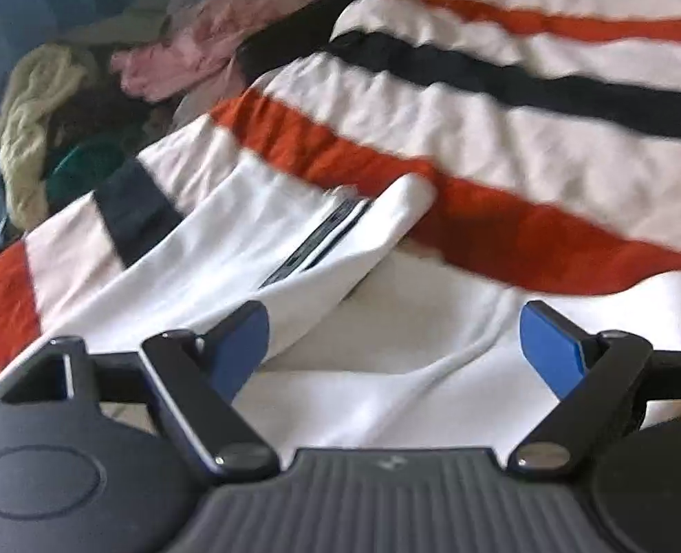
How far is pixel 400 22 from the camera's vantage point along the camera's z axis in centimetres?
67.9

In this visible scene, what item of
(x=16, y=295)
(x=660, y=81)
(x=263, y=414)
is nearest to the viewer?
(x=263, y=414)

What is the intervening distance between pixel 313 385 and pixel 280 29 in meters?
1.069

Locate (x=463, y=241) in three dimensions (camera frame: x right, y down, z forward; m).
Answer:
(0.089, -0.025, 0.362)

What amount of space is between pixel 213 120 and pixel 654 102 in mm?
555

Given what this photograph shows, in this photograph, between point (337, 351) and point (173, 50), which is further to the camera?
point (173, 50)

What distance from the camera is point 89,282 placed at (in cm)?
50.8

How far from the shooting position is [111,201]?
61.1 cm

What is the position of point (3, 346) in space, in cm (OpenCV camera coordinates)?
(-37.0, 9.2, 47.3)

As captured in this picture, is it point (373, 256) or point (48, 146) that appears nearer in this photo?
point (373, 256)

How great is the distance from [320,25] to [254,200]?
80.6 centimetres

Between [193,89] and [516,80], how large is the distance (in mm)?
933

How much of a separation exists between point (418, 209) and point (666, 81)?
28.8cm

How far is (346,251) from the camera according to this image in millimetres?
364

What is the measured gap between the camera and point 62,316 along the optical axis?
0.471 metres

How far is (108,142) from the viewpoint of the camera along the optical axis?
1.171 m

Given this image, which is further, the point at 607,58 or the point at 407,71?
the point at 407,71

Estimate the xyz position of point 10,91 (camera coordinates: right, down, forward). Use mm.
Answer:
(-1002, -490, 1225)

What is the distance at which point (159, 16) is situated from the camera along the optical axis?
1314mm

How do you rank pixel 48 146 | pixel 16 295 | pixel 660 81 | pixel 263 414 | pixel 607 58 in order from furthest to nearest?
pixel 48 146
pixel 16 295
pixel 607 58
pixel 660 81
pixel 263 414

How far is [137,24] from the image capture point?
130.5 cm

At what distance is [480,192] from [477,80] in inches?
7.70

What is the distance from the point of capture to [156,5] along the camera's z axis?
134.4 centimetres
